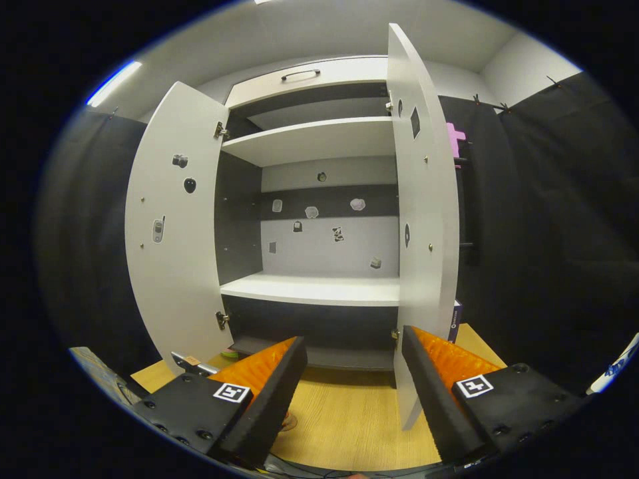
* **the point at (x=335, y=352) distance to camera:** 56 centimeters
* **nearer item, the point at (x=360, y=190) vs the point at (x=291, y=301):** The point at (x=291, y=301)
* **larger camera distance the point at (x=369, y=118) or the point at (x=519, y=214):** The point at (x=519, y=214)
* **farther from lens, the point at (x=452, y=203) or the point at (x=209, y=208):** The point at (x=209, y=208)
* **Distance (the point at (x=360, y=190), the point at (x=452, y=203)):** 53 centimeters
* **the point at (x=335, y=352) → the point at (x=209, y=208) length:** 59 centimeters
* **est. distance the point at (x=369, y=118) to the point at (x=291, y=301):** 53 centimeters
